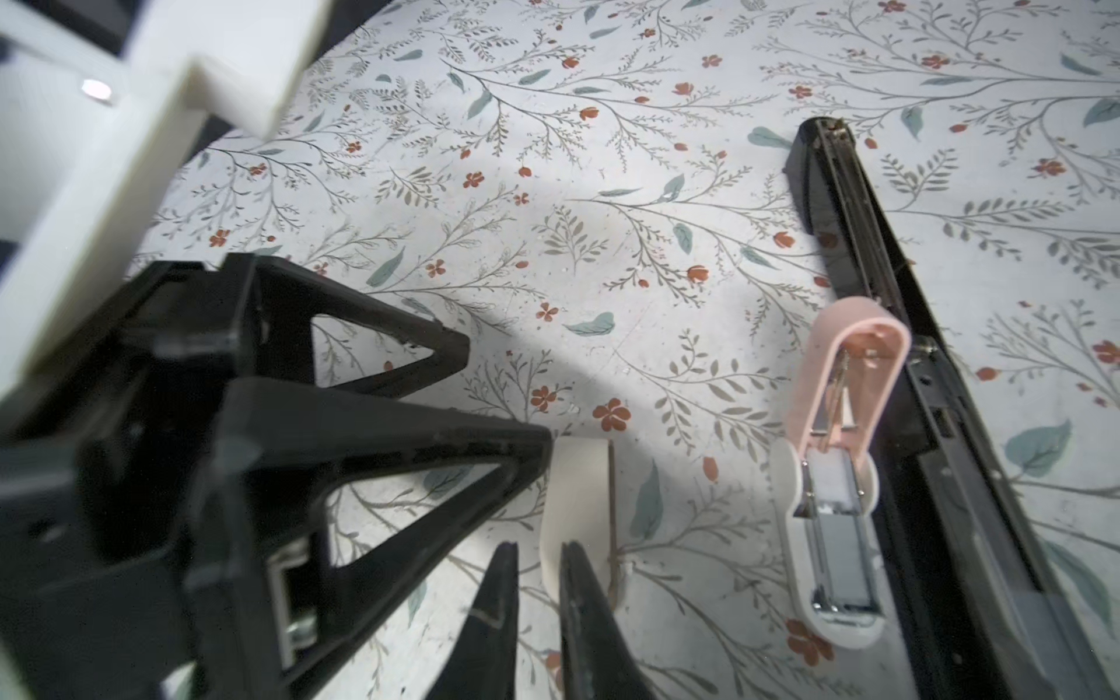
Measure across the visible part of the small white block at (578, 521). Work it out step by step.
Physical span ≈ 2.6 cm
Edge pixels: (541, 522), (615, 521)
Span in pixels = √((615 - 541)² + (522 - 521)²) = 74 px
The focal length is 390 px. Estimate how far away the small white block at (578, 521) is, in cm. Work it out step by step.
Distance = focal length · physical span / span in pixels = 390 · 2.6 / 74 = 13.7 cm
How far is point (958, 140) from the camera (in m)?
0.238
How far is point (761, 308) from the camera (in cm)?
20.8
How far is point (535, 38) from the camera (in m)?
0.378
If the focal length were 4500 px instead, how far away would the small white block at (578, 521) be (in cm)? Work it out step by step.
Distance = focal length · physical span / span in pixels = 4500 · 2.6 / 74 = 158.1 cm
